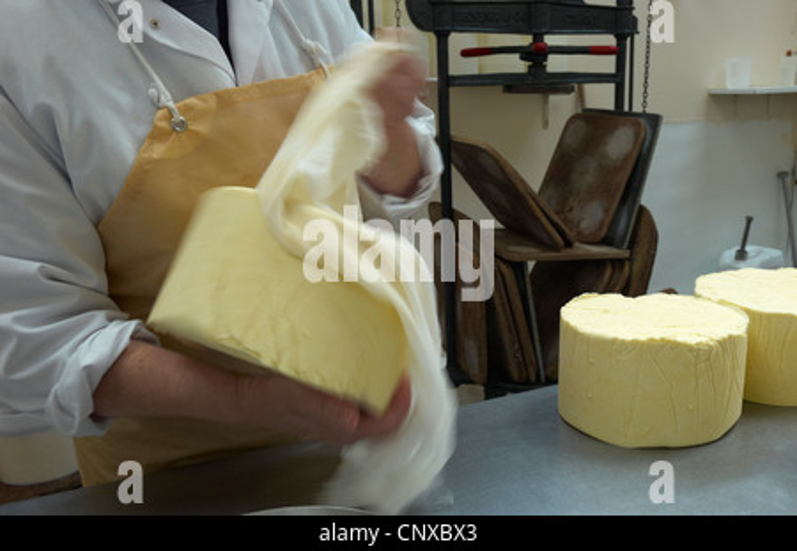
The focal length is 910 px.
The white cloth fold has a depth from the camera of 1.023 m.
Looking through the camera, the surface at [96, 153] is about 1.075 m away.
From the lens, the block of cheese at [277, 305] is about 0.955 m away.
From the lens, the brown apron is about 1.135 m away.
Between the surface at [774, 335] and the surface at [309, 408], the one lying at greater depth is the surface at [774, 335].
